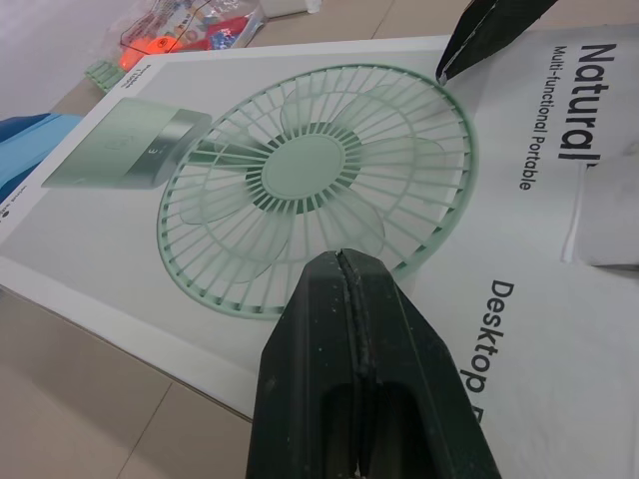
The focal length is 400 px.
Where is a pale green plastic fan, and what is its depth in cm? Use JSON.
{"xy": [349, 155], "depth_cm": 13.0}
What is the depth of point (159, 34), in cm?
41.1
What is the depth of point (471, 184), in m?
0.111
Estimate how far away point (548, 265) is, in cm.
9.3
